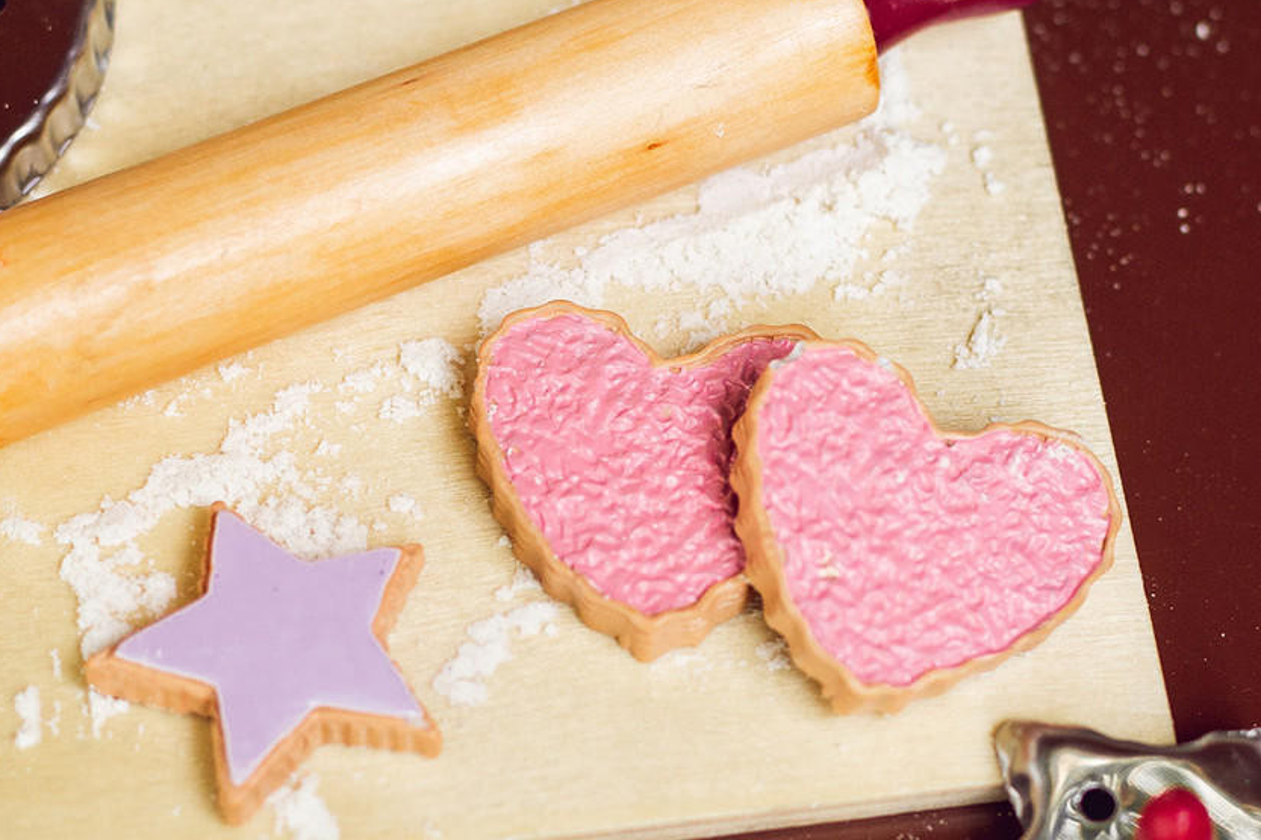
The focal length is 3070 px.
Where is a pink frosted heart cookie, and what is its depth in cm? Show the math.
Position in the image: (907, 527)
Edge pixels: (737, 453), (1078, 604)
Size in pixels = √((1078 - 737)² + (604 - 453)²) = 373 px
Physical size ≈ 5.2 cm
Depth = focal length × physical size / size in pixels = 3070 × 5.2 / 373 = 42.8 cm
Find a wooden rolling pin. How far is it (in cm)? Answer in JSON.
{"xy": [382, 185], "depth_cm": 44.0}
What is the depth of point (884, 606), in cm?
42.5
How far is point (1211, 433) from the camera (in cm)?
46.7
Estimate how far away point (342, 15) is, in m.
0.48
